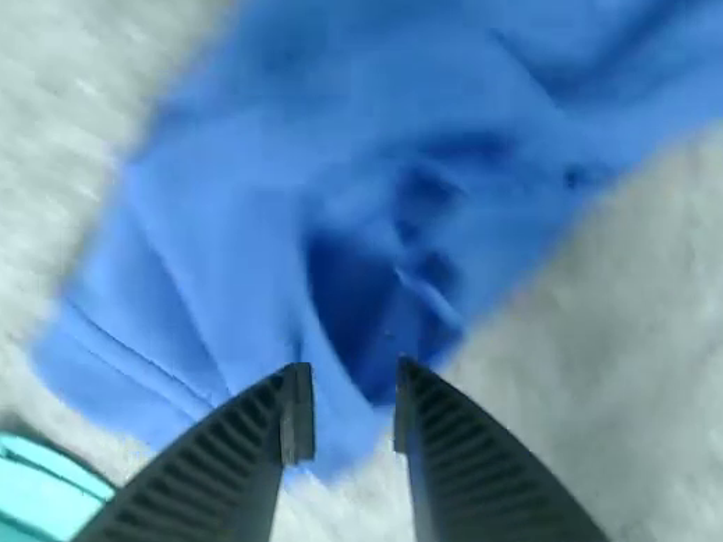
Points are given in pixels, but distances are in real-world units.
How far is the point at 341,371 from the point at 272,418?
0.283 feet

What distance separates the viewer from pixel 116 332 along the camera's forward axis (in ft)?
0.650

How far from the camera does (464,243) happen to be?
0.185m

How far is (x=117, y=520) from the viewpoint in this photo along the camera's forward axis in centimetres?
8.7

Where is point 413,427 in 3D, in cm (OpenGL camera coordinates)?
(0.9, -2.8, -11.3)

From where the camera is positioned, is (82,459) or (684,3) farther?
(82,459)

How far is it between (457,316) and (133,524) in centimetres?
12.4

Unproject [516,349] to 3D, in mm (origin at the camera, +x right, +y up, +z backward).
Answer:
(47, -24, -194)

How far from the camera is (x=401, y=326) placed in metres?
0.194

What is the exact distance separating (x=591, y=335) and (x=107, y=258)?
0.147m

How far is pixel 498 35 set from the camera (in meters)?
0.163

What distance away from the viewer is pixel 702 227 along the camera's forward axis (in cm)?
17.8

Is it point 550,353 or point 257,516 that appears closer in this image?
point 257,516

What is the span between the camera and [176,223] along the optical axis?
183mm

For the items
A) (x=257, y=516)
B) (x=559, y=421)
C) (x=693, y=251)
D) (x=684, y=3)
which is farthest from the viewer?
(x=559, y=421)

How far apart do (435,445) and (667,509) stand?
0.153 metres

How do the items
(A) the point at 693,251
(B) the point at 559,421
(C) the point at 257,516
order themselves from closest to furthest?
(C) the point at 257,516, (A) the point at 693,251, (B) the point at 559,421

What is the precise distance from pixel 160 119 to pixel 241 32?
0.109 feet

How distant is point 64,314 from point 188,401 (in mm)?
48

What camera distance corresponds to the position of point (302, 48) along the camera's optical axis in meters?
0.166

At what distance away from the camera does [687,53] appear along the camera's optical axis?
16.1cm

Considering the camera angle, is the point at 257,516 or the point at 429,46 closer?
the point at 257,516

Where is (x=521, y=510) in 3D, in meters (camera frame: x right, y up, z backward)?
(0.022, -0.033, -0.088)
